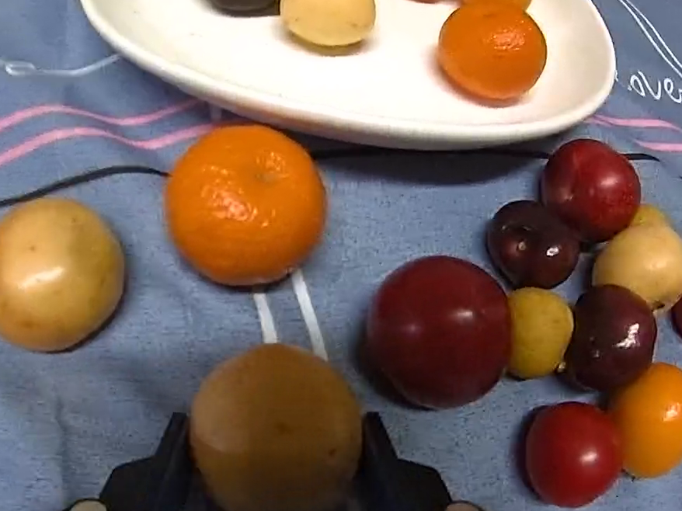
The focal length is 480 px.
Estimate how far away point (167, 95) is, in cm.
17.3
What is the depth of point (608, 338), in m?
0.109
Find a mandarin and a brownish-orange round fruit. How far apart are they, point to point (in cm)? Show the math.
Mandarin: pixel (245, 203), depth ≈ 11.8 cm
Brownish-orange round fruit: pixel (275, 432), depth ≈ 10.1 cm
Gap across the image ≈ 5.4 cm
Depth gap = 11.8 - 10.1 = 1.7 cm
Straight-line distance = √(gap across the image² + depth gap²) = √(5.4² + 1.7²) = 5.7 cm
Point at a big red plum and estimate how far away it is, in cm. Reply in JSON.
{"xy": [437, 331], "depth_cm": 10.8}
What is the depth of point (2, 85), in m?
0.164
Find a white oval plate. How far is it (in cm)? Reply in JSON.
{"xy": [180, 41], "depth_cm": 17.2}
